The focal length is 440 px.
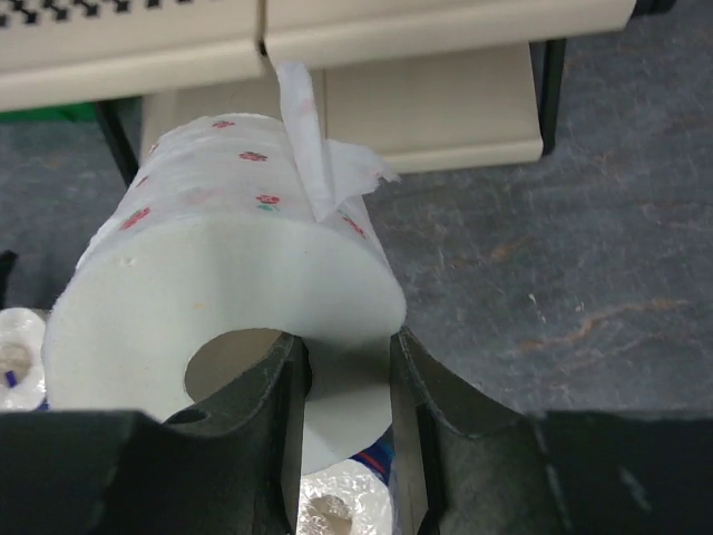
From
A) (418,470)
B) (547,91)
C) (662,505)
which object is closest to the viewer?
(662,505)

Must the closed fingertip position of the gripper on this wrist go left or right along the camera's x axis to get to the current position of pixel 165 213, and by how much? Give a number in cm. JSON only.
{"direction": "left", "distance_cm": 4.4}

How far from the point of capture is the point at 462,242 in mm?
473

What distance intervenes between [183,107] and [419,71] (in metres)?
0.285

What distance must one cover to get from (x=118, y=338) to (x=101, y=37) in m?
0.292

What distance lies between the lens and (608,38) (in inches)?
19.17

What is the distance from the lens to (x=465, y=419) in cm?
7.0

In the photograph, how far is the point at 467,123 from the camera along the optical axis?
0.468 m

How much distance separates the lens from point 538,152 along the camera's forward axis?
1.503 ft

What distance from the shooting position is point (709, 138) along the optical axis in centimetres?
45.3

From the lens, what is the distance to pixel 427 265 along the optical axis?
0.474m

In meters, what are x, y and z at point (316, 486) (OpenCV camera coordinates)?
(-0.030, 0.174, 0.345)

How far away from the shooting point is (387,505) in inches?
13.21

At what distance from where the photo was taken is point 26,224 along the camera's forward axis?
22.03 inches

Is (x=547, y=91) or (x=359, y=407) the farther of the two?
(x=547, y=91)

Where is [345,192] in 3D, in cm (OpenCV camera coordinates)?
(-0.3, -2.3, 13.0)

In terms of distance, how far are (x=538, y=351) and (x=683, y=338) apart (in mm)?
139

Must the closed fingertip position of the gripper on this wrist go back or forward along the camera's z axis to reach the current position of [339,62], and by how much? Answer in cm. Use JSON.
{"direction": "forward", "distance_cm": 14.6}

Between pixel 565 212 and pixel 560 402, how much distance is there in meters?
0.197

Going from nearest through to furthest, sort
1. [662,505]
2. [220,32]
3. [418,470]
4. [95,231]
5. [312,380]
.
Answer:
1. [662,505]
2. [418,470]
3. [312,380]
4. [220,32]
5. [95,231]

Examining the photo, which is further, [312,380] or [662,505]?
[312,380]

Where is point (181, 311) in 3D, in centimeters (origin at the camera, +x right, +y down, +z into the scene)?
(-4.5, 1.1, 11.3)

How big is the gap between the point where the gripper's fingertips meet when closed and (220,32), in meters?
0.248

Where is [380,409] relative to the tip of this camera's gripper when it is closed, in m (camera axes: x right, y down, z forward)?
(0.011, 0.028, 0.001)

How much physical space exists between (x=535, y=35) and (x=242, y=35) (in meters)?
0.191

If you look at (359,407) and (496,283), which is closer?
(359,407)
